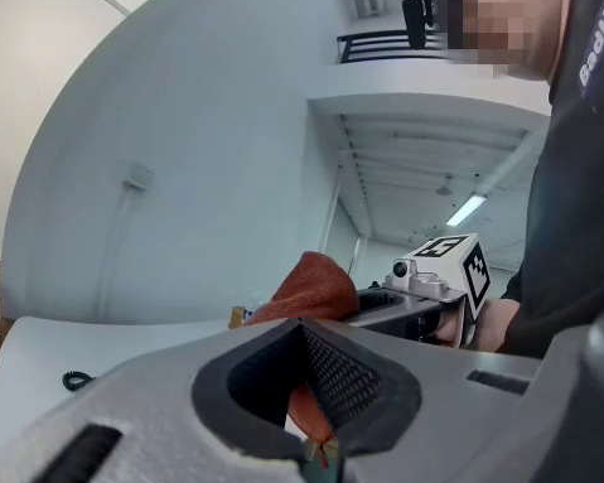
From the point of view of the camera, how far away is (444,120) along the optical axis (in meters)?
1.21

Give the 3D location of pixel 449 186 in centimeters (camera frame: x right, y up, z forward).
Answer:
(187.1, 66.8, 199.7)

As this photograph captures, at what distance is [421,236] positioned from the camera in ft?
12.91

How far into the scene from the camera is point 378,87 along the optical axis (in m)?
1.05

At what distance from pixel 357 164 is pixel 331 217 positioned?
2.699 feet

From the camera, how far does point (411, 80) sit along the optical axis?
3.138 ft

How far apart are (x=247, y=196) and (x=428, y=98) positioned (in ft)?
4.42

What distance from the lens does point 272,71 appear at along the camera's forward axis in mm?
877

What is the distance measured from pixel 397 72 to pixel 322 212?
4.706ft

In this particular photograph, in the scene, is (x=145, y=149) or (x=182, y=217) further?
(x=182, y=217)

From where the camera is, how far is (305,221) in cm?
170.1

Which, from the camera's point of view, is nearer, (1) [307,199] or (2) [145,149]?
(2) [145,149]

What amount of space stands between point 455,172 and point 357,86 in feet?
4.97

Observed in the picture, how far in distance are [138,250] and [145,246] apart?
0.104 feet

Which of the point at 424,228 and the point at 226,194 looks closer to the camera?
the point at 226,194

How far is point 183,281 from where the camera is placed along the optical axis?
2.507 ft

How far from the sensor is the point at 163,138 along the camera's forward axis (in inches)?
21.09

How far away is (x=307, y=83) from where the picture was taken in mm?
1203

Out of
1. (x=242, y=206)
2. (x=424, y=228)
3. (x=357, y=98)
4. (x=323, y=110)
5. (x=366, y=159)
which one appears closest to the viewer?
(x=242, y=206)

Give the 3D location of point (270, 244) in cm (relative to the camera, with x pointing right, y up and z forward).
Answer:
(-21.8, -1.9, 130.1)

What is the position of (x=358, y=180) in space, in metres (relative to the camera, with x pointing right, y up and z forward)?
(0.829, 0.872, 2.611)

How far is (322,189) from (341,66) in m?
1.15

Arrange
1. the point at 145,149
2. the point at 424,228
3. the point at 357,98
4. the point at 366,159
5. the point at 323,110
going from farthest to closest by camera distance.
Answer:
1. the point at 424,228
2. the point at 366,159
3. the point at 323,110
4. the point at 357,98
5. the point at 145,149
